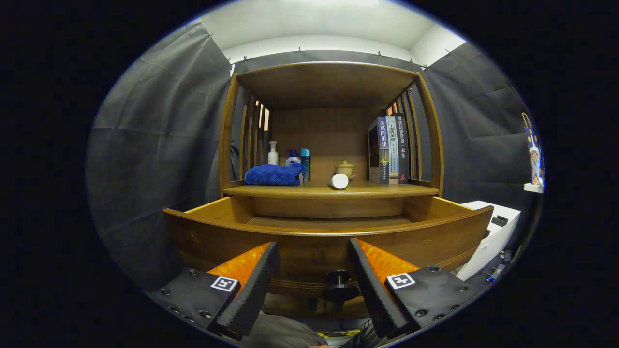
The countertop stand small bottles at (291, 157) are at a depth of 67 centimetres.
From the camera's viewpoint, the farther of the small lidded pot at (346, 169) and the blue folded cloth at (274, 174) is the small lidded pot.
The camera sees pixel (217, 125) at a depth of 98 centimetres.
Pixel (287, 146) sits 72 centimetres from the camera.
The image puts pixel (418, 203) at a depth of 40 centimetres.
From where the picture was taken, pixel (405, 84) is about 38 centimetres away.
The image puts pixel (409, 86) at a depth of 38 centimetres.
